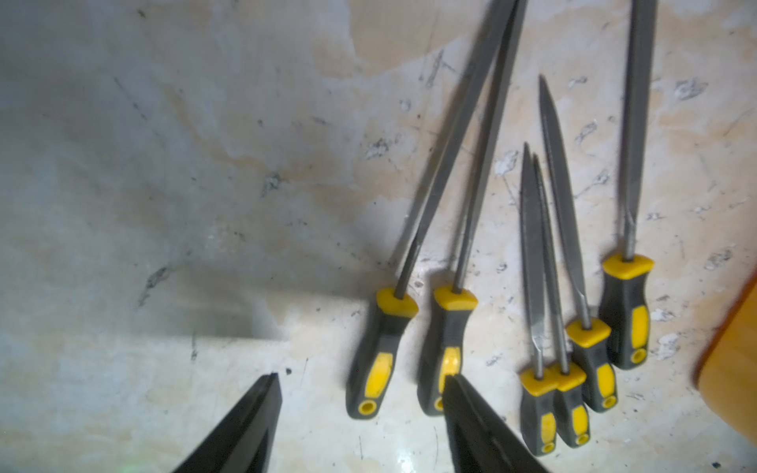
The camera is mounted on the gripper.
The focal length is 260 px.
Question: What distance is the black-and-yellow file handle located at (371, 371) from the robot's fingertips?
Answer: 0.015 m

